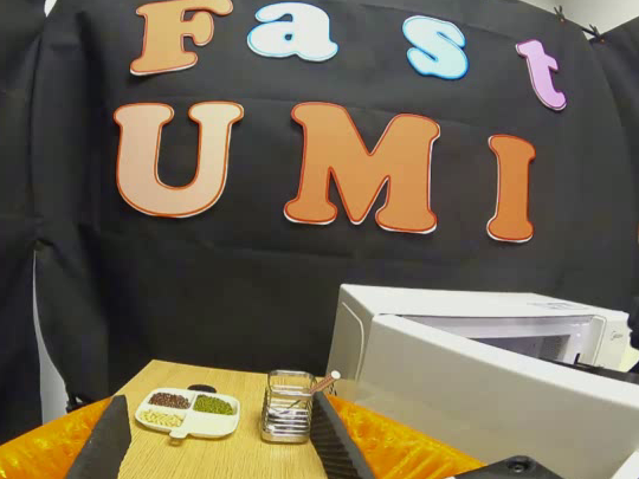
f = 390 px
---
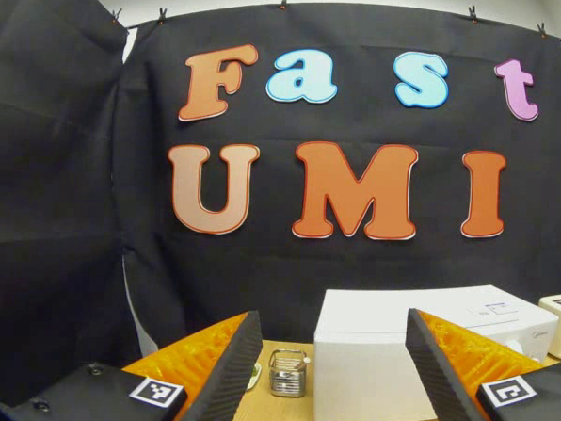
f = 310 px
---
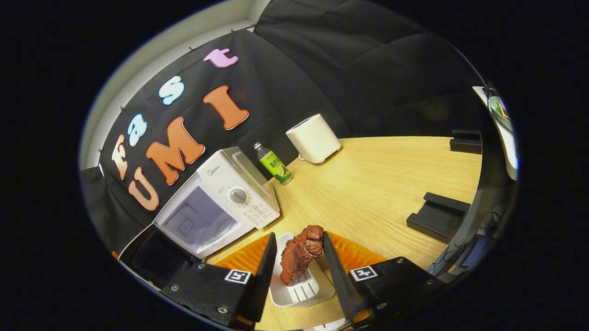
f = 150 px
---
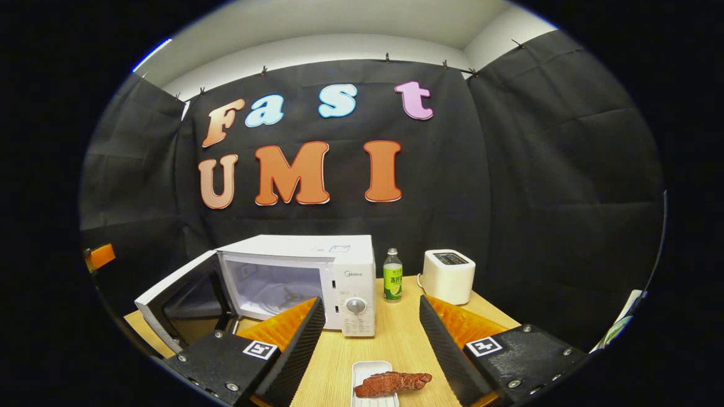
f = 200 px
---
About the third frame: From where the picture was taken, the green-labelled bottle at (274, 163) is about 513 millimeters away.
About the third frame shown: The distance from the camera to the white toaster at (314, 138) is 449 millimeters.
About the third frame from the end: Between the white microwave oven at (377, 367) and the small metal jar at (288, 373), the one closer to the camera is the white microwave oven.
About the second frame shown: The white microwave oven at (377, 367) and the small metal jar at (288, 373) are 263 millimeters apart.
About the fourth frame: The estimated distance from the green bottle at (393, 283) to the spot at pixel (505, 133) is 923 millimeters.
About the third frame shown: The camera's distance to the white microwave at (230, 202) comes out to 310 millimeters.
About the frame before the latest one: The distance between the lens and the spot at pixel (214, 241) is 363 millimeters.
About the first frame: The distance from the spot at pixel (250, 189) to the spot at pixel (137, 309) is 418 millimeters.
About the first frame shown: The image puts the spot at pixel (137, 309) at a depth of 804 millimeters.
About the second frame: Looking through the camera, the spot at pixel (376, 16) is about 863 millimeters away.
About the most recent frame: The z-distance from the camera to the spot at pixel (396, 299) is 546 millimeters.
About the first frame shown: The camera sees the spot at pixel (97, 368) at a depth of 819 millimeters.
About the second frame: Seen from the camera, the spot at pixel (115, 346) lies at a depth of 831 millimeters.
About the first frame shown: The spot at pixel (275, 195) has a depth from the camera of 824 millimeters.
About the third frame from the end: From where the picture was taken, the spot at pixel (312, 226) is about 858 millimeters away.
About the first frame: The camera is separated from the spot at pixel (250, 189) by 815 millimeters.
